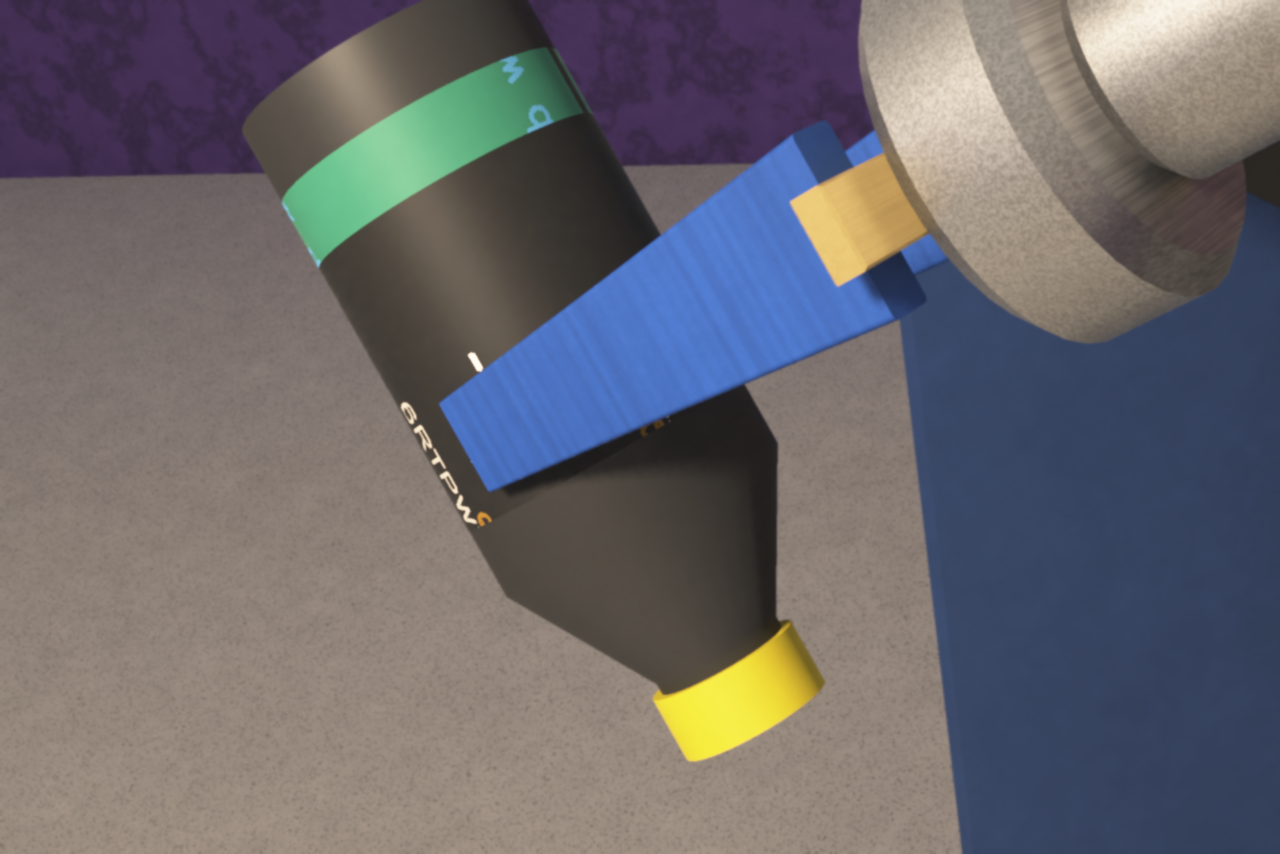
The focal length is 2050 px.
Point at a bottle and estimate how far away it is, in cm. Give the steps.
Position in the image: (459, 267)
Edge pixels: (364, 30), (761, 731)
Apparent span = sqrt((761 - 364)^2 + (731 - 30)^2) = 806 px
Actual span: about 14.3 cm
Distance from the camera = focal length * actual span / apparent span = 2050 * 14.3 / 806 = 36.4 cm
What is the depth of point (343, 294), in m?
0.373
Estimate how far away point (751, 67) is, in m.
3.487
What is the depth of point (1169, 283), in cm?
29.8
